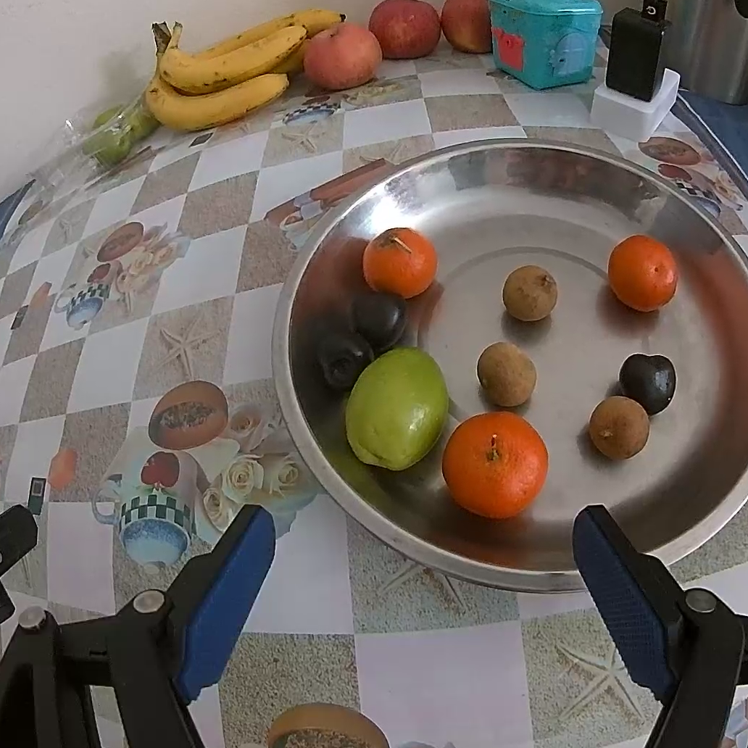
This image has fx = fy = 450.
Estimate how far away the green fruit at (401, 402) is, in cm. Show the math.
Real span ≈ 5.0 cm
Endpoints: (366, 464), (429, 355)
Apparent span = √((429 - 366)² + (464 - 355)²) = 126 px
Distance = focal length × real span / apparent span = 450 × 5.0 / 126 = 17.9 cm
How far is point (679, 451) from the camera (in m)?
0.172
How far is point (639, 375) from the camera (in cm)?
17.1
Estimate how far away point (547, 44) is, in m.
0.264
